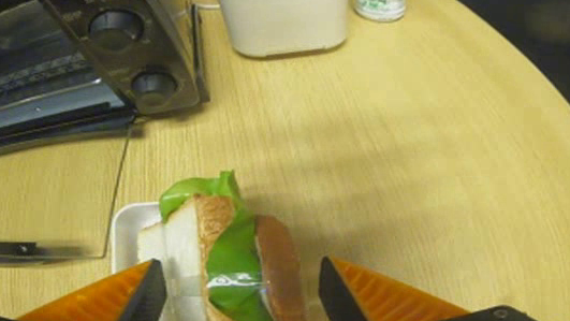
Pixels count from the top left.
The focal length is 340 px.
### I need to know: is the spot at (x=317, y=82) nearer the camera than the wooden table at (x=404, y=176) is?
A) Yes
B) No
B

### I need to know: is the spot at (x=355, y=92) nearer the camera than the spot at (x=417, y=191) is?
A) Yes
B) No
B

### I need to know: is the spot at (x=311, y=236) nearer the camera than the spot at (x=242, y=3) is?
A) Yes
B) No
A

